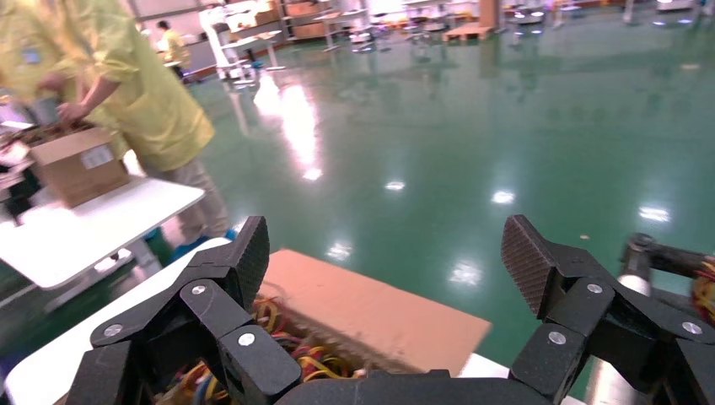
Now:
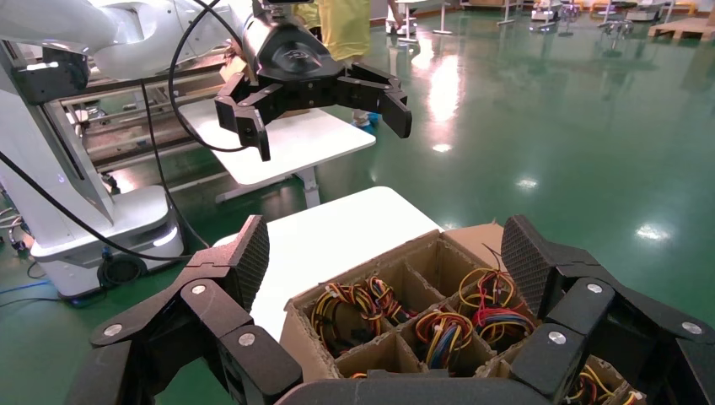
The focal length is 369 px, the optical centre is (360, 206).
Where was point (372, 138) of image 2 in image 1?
[201, 192]
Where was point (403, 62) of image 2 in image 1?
[246, 103]
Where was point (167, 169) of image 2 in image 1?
out of view
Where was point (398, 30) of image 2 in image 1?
[232, 75]
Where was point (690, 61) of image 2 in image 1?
[478, 55]
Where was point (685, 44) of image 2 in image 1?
[470, 43]
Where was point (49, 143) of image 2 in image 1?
out of view
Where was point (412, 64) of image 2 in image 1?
[255, 104]
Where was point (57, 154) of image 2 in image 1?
out of view
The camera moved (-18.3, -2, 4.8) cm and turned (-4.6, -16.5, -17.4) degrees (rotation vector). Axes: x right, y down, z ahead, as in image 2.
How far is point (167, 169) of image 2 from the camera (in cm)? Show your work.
Match in image 1: out of view, so can't triangulate
Depth by eye ≈ 243.6 cm
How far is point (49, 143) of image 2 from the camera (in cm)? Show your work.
Match in image 1: out of view, so can't triangulate
Depth by eye ≈ 124.0 cm
